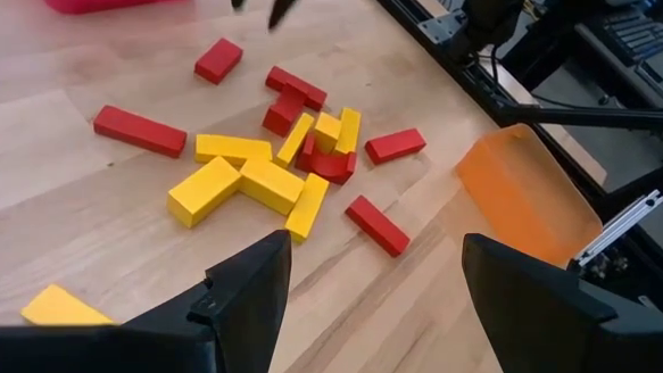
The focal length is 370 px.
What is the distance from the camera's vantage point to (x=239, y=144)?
379 millimetres

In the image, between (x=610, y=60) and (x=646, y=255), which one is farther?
(x=610, y=60)

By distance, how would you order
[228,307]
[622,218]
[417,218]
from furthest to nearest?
[622,218] > [417,218] > [228,307]

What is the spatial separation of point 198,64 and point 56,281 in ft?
0.829

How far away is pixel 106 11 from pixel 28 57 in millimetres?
102

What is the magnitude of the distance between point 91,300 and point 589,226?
22.52 inches

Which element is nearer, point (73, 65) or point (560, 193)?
point (73, 65)

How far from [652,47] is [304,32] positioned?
42.74 inches

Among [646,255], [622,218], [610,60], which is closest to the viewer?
[622,218]

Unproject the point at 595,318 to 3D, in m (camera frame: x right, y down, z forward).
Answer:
(0.042, 0.021, 0.057)

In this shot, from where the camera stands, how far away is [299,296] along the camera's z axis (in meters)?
0.341

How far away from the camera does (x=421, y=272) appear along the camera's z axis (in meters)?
0.410

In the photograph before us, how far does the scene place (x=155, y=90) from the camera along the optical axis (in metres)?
0.390

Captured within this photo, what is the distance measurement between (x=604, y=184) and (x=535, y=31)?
63.3 cm

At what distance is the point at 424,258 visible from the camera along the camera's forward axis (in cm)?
42.1

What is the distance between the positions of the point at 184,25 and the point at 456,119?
1.352ft

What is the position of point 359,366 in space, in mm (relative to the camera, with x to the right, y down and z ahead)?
(26, 163, 331)

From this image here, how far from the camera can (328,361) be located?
0.322 m

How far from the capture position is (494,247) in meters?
0.090

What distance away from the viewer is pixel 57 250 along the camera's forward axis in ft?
0.933

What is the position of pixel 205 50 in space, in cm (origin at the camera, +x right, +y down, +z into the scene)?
(-15.1, -16.3, 44.6)

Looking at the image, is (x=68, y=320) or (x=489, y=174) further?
(x=489, y=174)

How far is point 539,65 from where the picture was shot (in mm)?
1178
